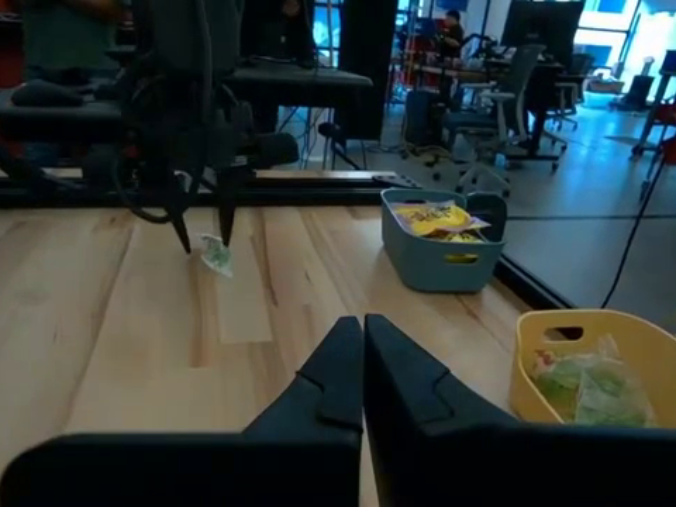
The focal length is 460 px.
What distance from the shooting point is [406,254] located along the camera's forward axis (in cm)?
45.0

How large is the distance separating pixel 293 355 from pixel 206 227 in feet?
0.86

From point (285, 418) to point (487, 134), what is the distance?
13.682 ft

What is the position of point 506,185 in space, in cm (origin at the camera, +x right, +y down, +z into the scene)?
(132.9, -54.2, 374.2)

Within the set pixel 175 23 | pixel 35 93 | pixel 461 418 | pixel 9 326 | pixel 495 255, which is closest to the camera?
pixel 461 418

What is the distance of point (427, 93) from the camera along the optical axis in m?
3.96

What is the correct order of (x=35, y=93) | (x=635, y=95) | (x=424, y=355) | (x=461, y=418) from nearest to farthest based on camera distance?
1. (x=461, y=418)
2. (x=424, y=355)
3. (x=35, y=93)
4. (x=635, y=95)

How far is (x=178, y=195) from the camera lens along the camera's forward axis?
0.40m

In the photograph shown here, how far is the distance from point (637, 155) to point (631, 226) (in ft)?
6.51

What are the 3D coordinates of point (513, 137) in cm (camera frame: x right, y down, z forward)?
(132.6, -88.4, 358.7)

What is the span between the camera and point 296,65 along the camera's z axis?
42.15 inches

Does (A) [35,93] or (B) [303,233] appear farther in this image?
(A) [35,93]

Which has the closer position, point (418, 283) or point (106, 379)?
point (106, 379)

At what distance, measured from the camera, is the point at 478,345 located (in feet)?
1.26

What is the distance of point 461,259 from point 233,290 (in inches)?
8.45

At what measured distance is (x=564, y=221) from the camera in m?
3.27

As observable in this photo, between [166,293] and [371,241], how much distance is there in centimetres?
25.5

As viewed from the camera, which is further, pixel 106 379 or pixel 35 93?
pixel 35 93

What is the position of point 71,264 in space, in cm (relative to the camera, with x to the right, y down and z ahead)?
(-26.5, 1.1, 43.6)

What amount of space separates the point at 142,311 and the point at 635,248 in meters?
3.23

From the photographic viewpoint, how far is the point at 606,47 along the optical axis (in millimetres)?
4534

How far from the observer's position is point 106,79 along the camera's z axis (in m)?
1.08

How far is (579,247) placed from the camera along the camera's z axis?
286.3 cm
